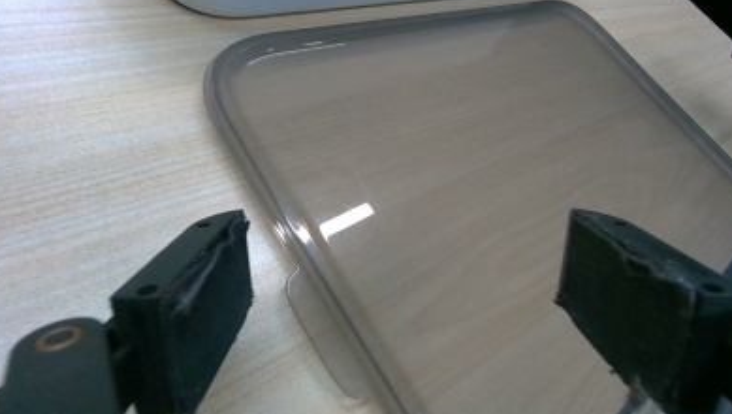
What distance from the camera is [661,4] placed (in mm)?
440

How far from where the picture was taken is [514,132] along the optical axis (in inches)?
8.60

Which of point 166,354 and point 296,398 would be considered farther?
point 296,398

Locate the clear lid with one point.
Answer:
(484, 221)

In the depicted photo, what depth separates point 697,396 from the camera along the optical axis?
63mm

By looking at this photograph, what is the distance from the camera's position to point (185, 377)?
2.63 inches

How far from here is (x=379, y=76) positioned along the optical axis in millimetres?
200

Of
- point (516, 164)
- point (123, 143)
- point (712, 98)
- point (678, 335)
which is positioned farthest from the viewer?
point (712, 98)

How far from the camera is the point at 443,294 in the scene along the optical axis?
152 millimetres

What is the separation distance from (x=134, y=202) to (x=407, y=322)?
0.097 meters

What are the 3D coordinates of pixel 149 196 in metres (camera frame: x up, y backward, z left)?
(0.003, -0.130, 0.068)

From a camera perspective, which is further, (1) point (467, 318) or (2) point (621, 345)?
(1) point (467, 318)

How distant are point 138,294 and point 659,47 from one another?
0.465m

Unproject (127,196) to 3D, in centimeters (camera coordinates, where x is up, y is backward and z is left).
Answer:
(0.3, -12.8, 7.4)

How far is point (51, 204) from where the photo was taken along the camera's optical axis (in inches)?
4.68

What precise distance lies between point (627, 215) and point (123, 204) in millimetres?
237

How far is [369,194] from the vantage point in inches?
6.39

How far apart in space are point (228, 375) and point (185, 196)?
58 millimetres
